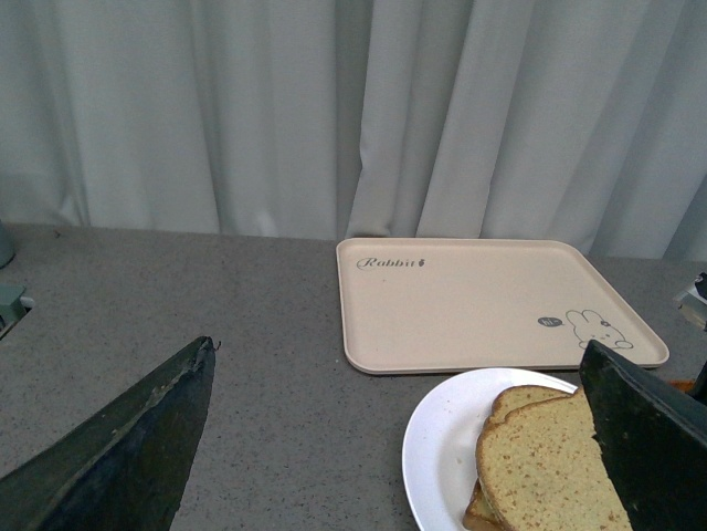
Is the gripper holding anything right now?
No, its fingers are wide apart with nothing held between them, though one overlaps the bread in view.
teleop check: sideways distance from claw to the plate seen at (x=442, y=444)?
Roughly 0.068 meters to the right for the plate seen at (x=442, y=444).
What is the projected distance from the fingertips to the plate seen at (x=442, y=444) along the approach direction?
Around 0.175 meters to go.
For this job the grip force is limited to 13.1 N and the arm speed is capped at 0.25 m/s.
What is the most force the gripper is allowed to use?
The grip force is limited to 13.1 N.
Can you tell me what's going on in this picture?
Two dark gripper fingers reach over a speckled grey surface with sliced bread on a white plate and a pale beige tray with a rabbit drawing, in front of a light grey curtain.
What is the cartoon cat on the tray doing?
The cartoon animal drawn on the tray is a rabbit, not a cat, and it just seems to be resting there.
